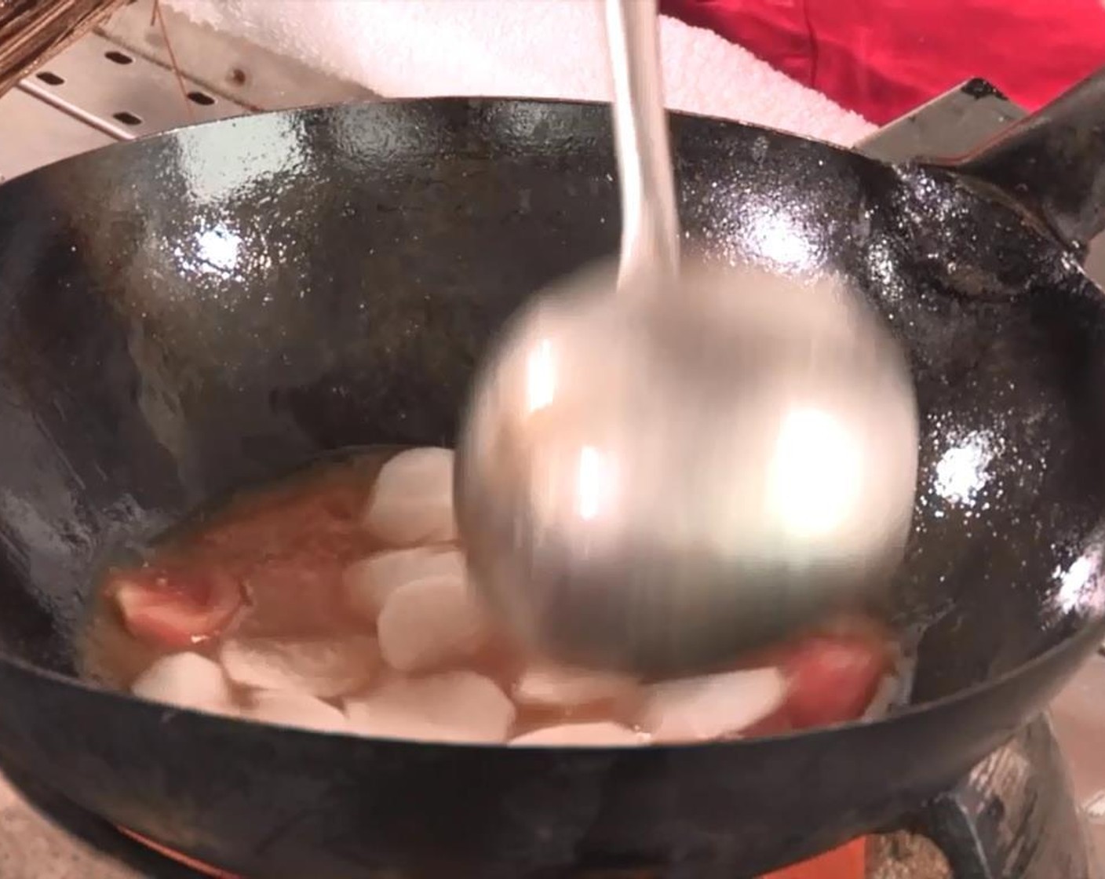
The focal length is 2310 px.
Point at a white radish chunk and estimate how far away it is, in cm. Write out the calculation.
Pixel: (435, 709)
Edges: (346, 711), (512, 706)
Apparent size = √((512 - 346)² + (711 - 706)²) = 166 px
True size ≈ 4.5 cm
Distance from the camera = focal length × true size / apparent size = 2310 × 4.5 / 166 = 62.6 cm
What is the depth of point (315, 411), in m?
0.730
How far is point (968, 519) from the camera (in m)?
0.653
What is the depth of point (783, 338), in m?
0.592
